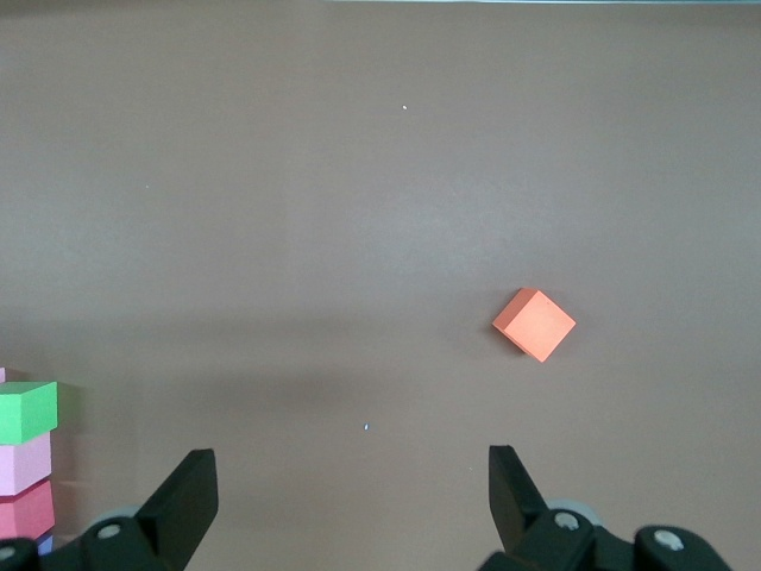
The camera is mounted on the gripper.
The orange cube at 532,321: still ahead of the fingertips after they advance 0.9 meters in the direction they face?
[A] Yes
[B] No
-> [B]
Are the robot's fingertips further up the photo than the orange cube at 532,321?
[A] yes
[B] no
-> [B]
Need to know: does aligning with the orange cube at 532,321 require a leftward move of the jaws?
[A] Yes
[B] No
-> [B]
